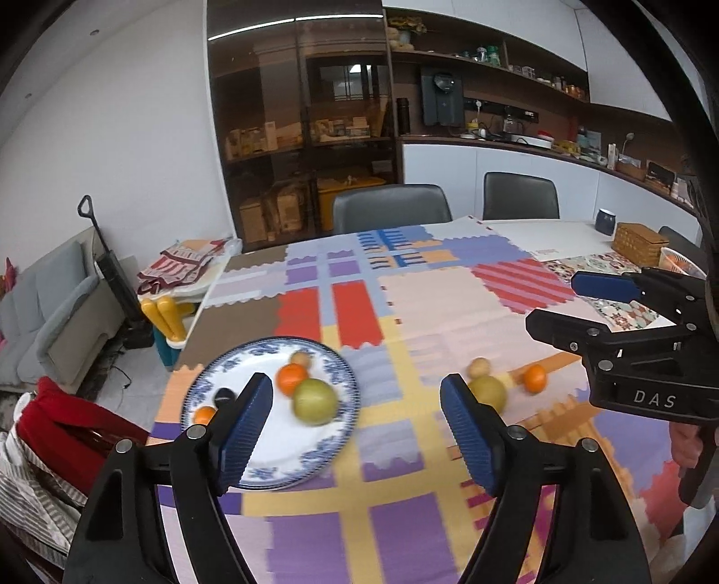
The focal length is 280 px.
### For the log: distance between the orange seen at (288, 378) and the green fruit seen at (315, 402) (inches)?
2.1 inches.

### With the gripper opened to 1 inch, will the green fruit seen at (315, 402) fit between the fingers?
No.

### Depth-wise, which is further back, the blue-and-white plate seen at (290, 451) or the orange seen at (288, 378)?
The orange.

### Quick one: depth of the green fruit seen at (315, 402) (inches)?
10.0 inches.

